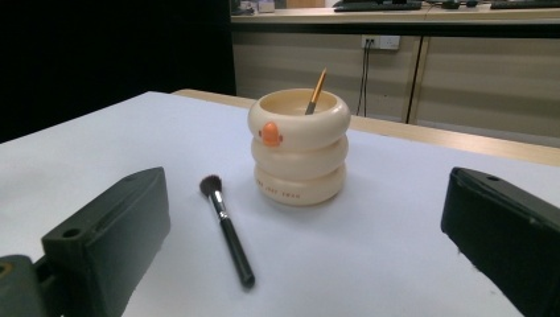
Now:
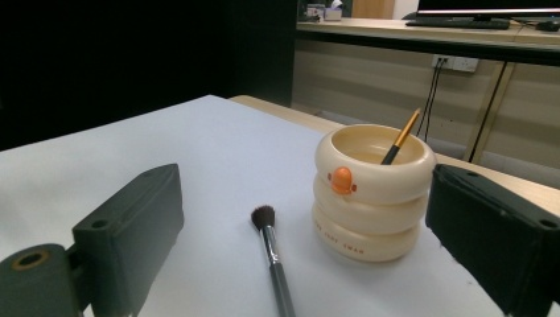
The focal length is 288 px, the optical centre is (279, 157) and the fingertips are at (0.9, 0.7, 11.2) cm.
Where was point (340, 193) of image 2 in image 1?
[270, 146]
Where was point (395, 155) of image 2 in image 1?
[314, 108]
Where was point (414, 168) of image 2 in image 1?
[330, 115]
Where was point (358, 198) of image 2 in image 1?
[286, 148]
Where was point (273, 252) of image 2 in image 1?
[221, 211]
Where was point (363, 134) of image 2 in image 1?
[290, 98]
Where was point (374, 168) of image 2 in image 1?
[296, 119]
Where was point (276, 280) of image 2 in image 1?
[226, 232]
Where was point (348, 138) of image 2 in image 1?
[276, 103]
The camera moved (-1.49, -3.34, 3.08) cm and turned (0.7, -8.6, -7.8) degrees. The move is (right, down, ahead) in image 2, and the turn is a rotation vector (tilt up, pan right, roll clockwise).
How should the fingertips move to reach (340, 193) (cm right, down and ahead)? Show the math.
In image 1: (270, 146)
Lens distortion: small
With the camera's turn undone = (270, 146) rotated by (-0.7, 8.6, 7.8) degrees = (315, 151)
Shift in y = 151 - 193 = -42 px
Pixels from centre = 151 - 157 = -6 px
Depth = (focal length × move down - pixels from centre × move ahead) / shift = (288 × (-3.34) - (-6) × 3.08) / (-42) = (-961.92 - (-18.48)) / (-42) = -943.44 / (-42) = 22.5 cm
Right of the camera = (x - centre x) × depth / focal length = (340 - 279) × 22.5 / 288 = 4.8 cm
Down from the camera = (y - centre y) × depth / focal length = (193 - 157) × 22.5 / 288 = 2.8 cm
Offset = (right, down, depth) - fingertips = (4.8, 2.8, 22.5) - (0.9, 0.7, 11.2) = (3.9, 2.1, 11.3) cm
Would closing now pinch that exact spot? no
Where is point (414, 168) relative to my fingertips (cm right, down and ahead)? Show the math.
In image 1: (330, 115)
Lens distortion: small
With the camera's turn undone = (330, 115) rotated by (-0.7, 8.6, 7.8) degrees = (381, 128)
Shift in y = 128 - 168 = -40 px
Pixels from centre = 128 - 157 = -29 px
Depth = (focal length × move down - pixels from centre × move ahead) / shift = (288 × (-3.34) - (-29) × 3.08) / (-40) = (-961.92 - (-89.32)) / (-40) = -872.6 / (-40) = 21.8 cm
Right of the camera = (x - centre x) × depth / focal length = (414 - 279) × 21.8 / 288 = 10.2 cm
Down from the camera = (y - centre y) × depth / focal length = (168 - 157) × 21.8 / 288 = 0.8 cm
Offset = (right, down, depth) - fingertips = (10.2, 0.8, 21.8) - (0.9, 0.7, 11.2) = (9.3, 0.1, 10.6) cm
Would closing now pinch that exact spot? no
